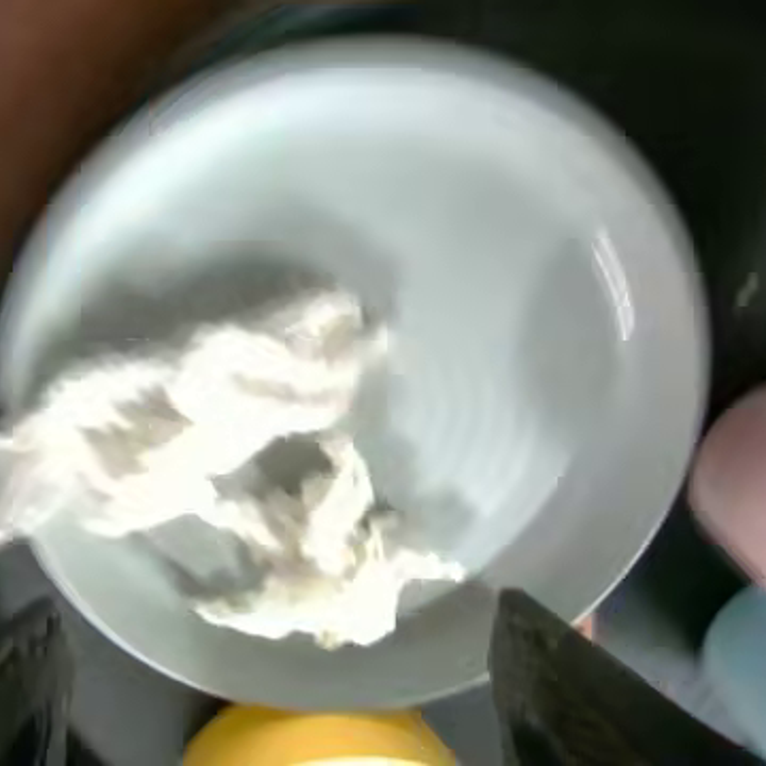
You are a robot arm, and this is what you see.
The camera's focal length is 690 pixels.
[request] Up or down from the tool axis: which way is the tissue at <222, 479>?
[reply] down
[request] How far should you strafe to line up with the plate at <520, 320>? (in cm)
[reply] right: 7.0 cm
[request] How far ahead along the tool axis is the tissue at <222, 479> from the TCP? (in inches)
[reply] 4.3 in
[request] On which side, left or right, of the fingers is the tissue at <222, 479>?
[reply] left
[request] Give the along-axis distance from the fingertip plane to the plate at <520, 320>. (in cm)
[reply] 12.4 cm
